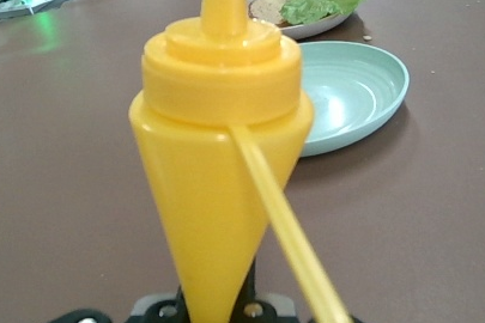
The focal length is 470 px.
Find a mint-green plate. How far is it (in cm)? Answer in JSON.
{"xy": [355, 83], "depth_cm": 44.7}
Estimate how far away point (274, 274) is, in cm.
27.2
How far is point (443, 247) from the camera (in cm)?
26.5
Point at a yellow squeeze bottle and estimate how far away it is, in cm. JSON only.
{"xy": [222, 71], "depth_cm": 9.9}
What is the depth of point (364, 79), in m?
0.45
